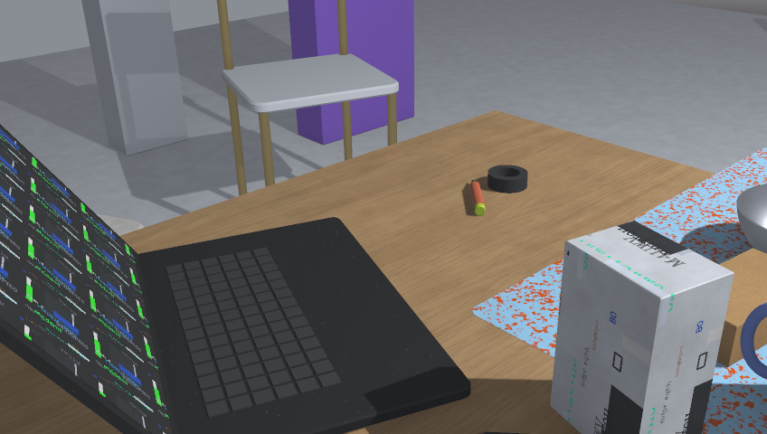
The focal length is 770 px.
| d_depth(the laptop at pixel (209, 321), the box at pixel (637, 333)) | 22 cm. |
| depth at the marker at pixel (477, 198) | 97 cm. |
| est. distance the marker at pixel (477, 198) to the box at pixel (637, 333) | 47 cm. |
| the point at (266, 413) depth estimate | 61 cm. |
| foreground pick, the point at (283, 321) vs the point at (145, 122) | The point at (283, 321). |
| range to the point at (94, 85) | 392 cm. |
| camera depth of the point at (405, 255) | 87 cm. |
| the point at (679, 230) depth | 91 cm. |
